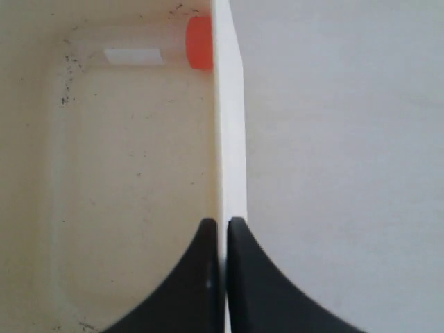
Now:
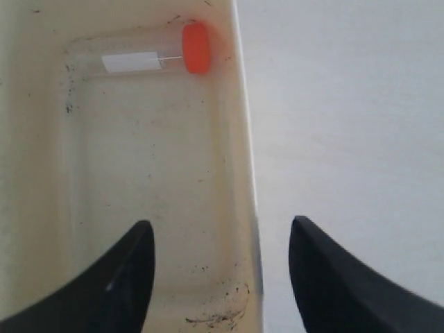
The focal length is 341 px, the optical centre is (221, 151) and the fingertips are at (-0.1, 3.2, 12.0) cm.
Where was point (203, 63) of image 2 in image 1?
[206, 59]
